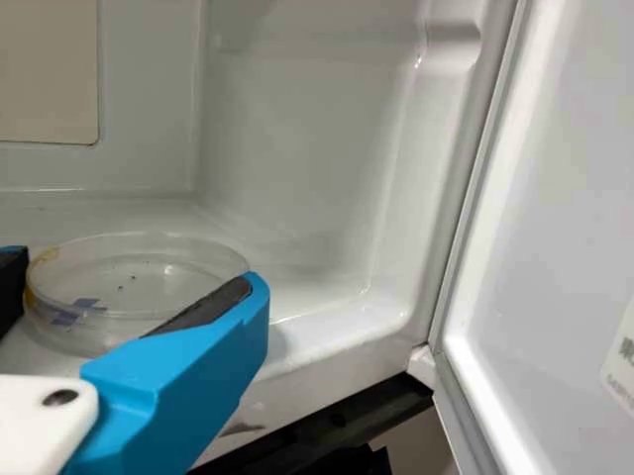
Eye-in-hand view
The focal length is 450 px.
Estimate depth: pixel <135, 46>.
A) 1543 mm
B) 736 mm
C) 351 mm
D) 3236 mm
C)
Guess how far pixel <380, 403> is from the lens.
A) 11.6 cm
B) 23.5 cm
B)
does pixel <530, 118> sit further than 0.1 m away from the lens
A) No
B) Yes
B)
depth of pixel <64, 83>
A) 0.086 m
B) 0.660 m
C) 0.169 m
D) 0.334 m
D)
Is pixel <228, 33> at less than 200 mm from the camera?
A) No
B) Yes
A)
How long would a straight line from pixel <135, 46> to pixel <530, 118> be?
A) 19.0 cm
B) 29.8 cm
B)
